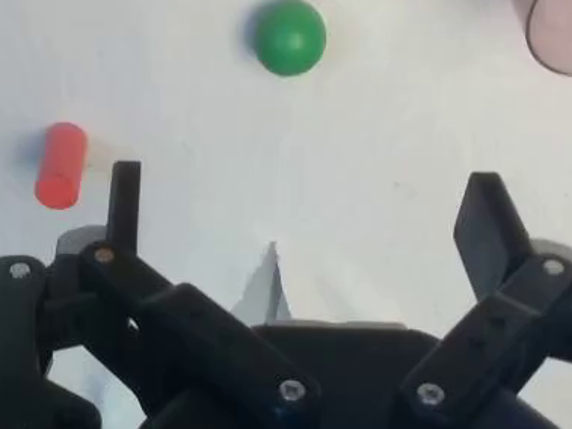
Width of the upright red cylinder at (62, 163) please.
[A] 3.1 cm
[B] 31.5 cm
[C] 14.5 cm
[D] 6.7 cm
[A] 3.1 cm
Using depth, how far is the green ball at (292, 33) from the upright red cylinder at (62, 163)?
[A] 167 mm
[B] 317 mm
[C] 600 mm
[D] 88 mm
[A] 167 mm
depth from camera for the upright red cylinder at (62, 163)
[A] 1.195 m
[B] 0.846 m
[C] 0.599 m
[C] 0.599 m
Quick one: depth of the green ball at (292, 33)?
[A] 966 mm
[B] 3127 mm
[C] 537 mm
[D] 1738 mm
[C] 537 mm
